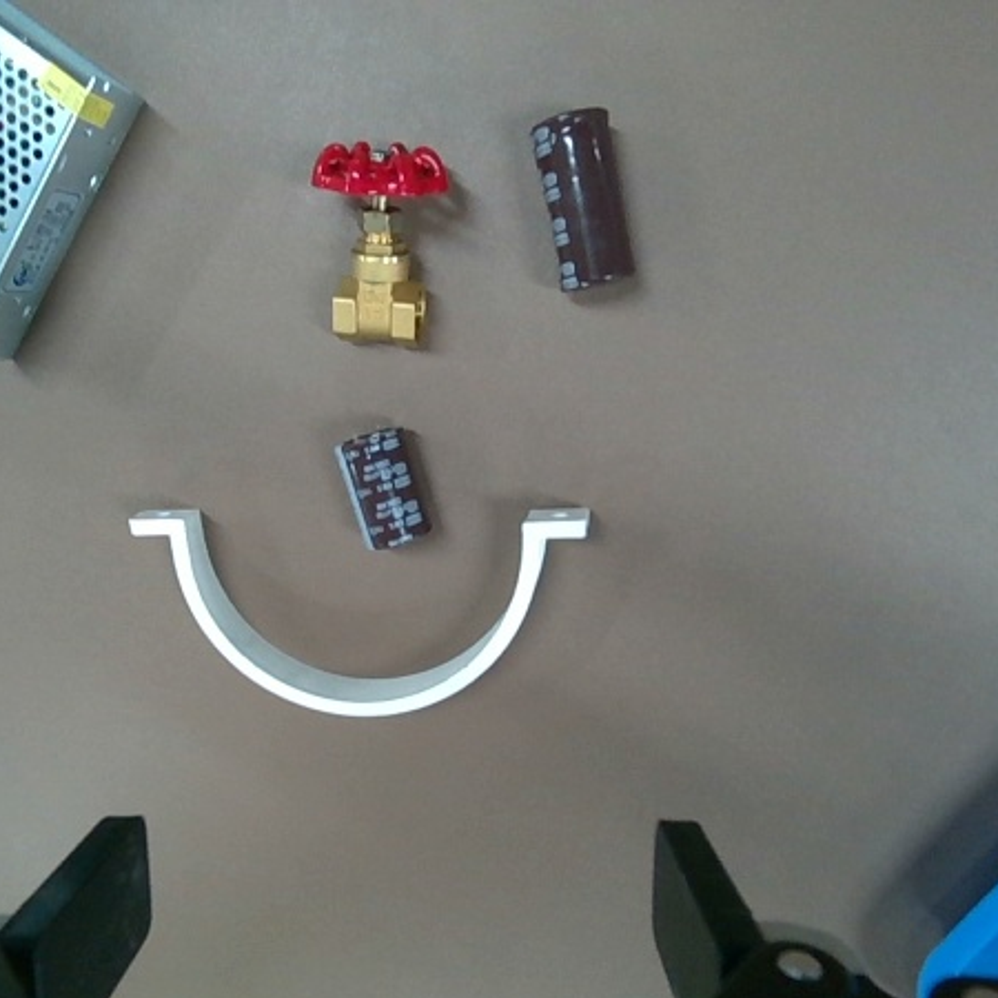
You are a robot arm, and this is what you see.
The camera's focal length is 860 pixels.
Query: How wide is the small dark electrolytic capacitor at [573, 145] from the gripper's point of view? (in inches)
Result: I'd say 1.0 inches.
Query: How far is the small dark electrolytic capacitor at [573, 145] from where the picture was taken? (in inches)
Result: Its depth is about 12.3 inches.
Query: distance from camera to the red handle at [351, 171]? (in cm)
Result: It's 30.5 centimeters away.
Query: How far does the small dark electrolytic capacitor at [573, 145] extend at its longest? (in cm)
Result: Estimated 6.1 centimeters.
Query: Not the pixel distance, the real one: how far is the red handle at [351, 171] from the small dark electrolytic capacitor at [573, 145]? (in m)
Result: The distance is about 0.081 meters.
